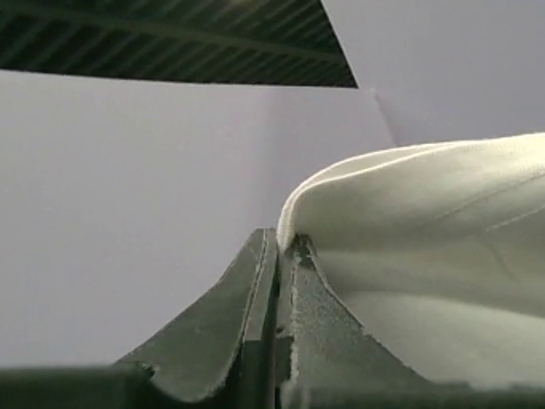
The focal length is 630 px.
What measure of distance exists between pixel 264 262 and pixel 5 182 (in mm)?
273

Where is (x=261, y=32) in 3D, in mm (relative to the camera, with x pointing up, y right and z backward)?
(889, -55, -3166)

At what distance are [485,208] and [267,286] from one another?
0.047 metres

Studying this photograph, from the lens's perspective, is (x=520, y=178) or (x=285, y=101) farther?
(x=285, y=101)

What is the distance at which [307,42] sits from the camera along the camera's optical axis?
3241mm

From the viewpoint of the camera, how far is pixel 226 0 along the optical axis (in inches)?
112.82

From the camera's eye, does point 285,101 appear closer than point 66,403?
No

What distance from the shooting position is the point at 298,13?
3.090 meters

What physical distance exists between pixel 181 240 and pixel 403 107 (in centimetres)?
35.5

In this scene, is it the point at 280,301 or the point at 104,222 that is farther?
the point at 104,222

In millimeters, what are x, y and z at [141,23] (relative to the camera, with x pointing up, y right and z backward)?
(843, -605, -2868)

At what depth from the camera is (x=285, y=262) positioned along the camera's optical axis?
12.3 centimetres

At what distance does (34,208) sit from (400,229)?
280 millimetres

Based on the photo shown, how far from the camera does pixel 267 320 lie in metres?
0.095

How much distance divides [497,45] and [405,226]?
0.551 m

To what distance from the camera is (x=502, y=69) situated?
61.2 centimetres

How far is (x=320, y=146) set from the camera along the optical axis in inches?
22.97

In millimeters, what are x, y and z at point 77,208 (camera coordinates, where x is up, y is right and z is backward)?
(-1, -115, -379)

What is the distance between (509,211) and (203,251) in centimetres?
33.4

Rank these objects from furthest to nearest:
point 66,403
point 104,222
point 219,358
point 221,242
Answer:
point 221,242 > point 104,222 > point 219,358 > point 66,403

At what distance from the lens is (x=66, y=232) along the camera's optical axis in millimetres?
369

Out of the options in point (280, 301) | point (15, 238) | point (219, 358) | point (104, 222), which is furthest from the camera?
point (104, 222)

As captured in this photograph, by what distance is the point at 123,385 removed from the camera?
37 mm
